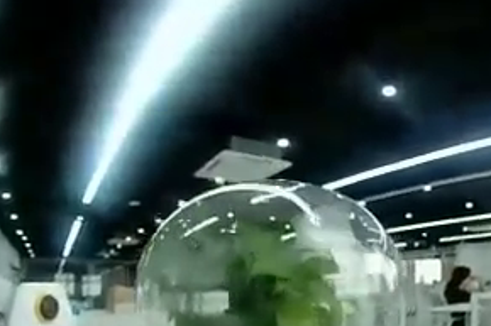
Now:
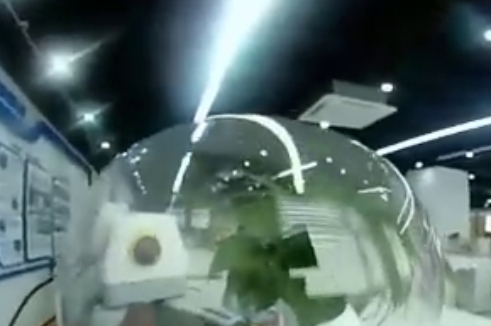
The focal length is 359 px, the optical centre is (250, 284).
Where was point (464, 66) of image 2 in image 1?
[358, 121]
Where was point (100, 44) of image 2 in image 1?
[15, 87]
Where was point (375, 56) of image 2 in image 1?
[273, 113]
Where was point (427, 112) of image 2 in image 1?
[320, 165]
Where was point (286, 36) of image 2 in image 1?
[193, 92]
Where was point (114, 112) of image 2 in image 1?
[16, 162]
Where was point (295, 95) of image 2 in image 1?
[192, 151]
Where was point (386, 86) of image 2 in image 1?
[283, 142]
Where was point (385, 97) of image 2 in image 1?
[280, 152]
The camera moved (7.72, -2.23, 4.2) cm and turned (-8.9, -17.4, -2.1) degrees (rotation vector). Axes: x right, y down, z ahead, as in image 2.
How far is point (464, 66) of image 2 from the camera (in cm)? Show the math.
Same point in image 1: (358, 121)
Lens distortion: too large to triangulate
Estimated depth ~ 245.7 cm
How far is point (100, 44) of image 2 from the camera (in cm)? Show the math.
Same point in image 1: (15, 87)
Lens distortion: too large to triangulate
Estimated depth ~ 252.3 cm
